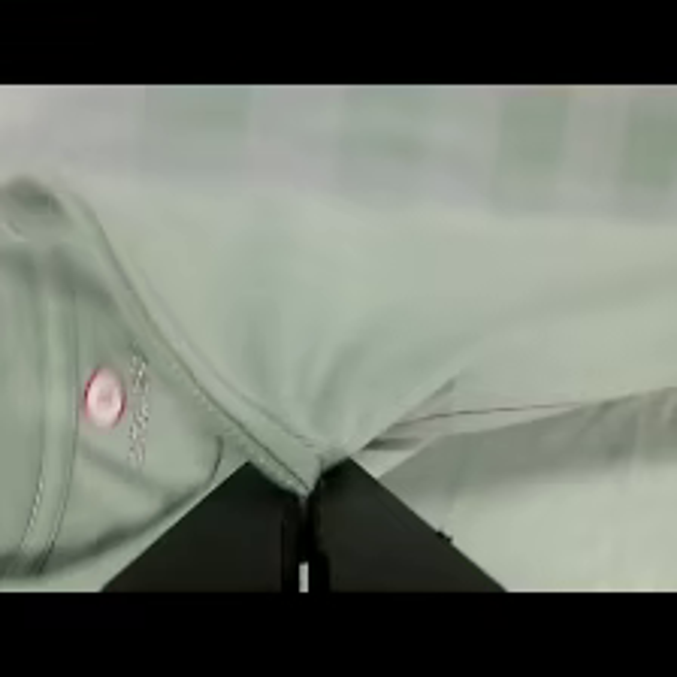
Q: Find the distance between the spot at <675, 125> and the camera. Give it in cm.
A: 35.5 cm
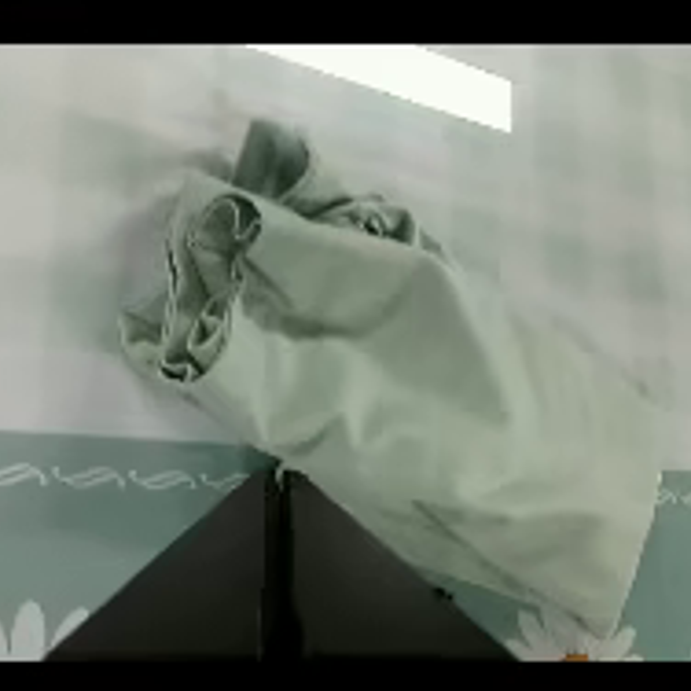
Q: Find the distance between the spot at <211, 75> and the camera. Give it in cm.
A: 45.7 cm
